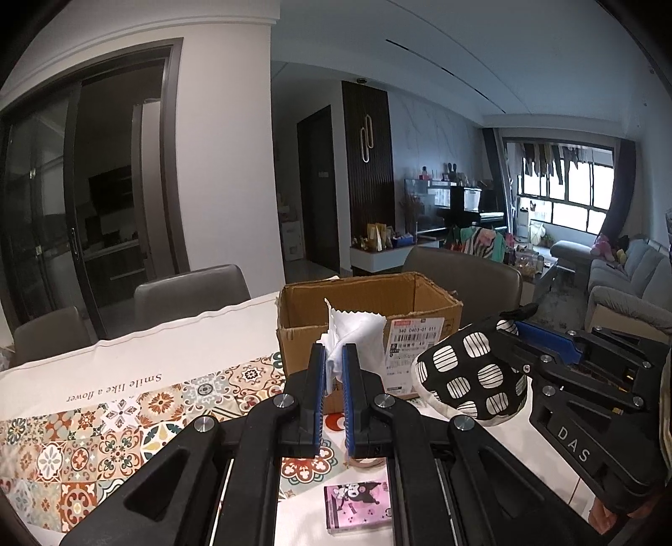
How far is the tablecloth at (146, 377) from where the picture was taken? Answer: Approximately 0.385 m
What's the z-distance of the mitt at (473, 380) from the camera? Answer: Approximately 0.144 m
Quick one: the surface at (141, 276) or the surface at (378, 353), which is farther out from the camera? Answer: The surface at (141, 276)
